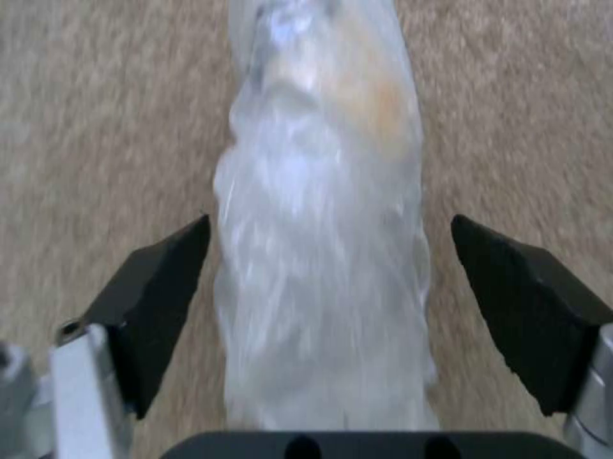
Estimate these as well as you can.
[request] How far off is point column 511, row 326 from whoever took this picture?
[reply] 94 millimetres.
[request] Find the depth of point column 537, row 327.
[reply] 84 millimetres.
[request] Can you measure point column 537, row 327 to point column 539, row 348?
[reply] 4 millimetres.
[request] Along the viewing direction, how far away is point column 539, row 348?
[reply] 84 millimetres.
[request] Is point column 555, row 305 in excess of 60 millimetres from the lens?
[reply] Yep.
